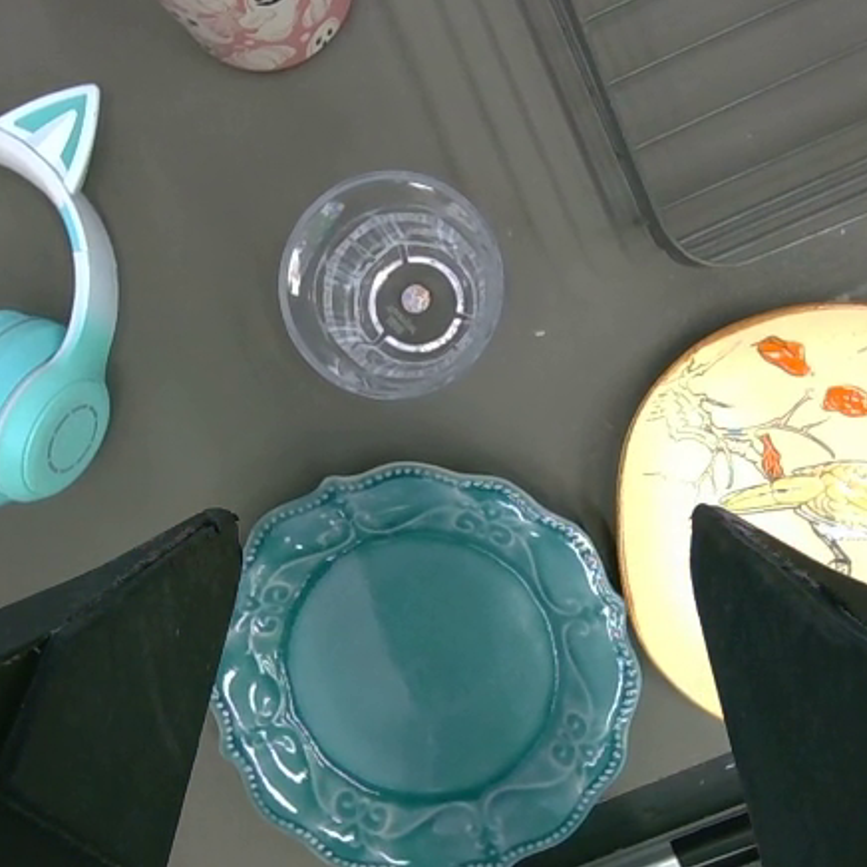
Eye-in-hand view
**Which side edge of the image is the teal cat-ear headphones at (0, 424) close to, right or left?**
Left

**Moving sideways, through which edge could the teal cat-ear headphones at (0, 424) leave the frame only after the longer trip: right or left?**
Right

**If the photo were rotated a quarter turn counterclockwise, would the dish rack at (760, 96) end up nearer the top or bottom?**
Top

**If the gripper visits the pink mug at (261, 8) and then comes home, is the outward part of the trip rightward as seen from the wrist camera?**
No

